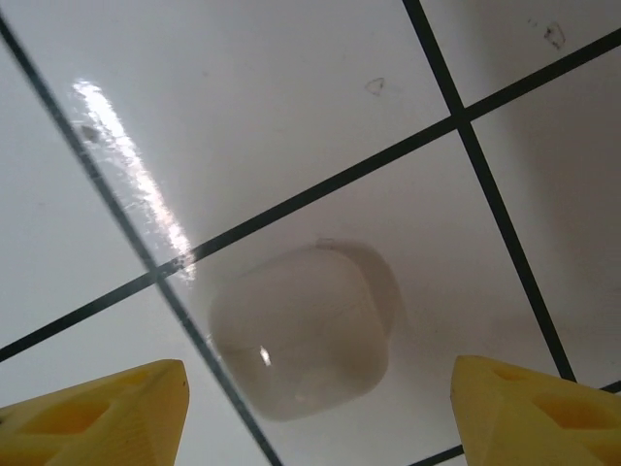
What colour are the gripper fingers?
The gripper fingers are yellow.
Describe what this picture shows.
A smooth, pale object with rounded corners sits on light tiles with dark grout lines, with two yellow gripper fingers at the bottom corners of the view.
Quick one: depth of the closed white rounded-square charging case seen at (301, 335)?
0.102 metres
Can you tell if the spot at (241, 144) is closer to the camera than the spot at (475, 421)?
no
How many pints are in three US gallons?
24 pints
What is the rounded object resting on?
A tiled surface
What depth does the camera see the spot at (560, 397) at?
0.069 metres
